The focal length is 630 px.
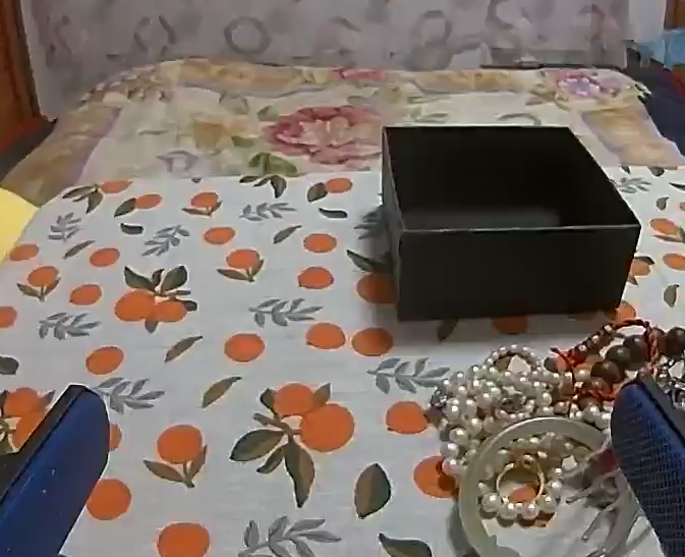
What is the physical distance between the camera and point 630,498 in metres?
0.234

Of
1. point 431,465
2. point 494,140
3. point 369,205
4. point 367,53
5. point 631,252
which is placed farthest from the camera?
point 367,53

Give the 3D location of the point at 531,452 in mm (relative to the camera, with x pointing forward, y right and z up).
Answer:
(247, 78, -74)

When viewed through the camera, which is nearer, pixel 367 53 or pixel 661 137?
pixel 661 137

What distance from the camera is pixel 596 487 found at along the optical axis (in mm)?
242

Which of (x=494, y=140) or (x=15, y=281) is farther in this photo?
(x=494, y=140)

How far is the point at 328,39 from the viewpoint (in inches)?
82.58

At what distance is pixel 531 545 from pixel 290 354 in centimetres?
15.1

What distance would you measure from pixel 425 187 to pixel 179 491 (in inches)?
10.07

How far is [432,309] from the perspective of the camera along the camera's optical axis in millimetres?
327

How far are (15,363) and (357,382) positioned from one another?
0.184m

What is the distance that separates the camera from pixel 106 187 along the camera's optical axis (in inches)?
18.13

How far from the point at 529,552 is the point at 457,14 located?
213.7 centimetres

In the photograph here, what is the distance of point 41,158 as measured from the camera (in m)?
1.032

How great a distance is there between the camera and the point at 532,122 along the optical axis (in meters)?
1.246

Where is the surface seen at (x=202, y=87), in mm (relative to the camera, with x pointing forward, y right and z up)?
(1348, -321, 428)

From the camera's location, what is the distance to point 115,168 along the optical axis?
100.7 centimetres
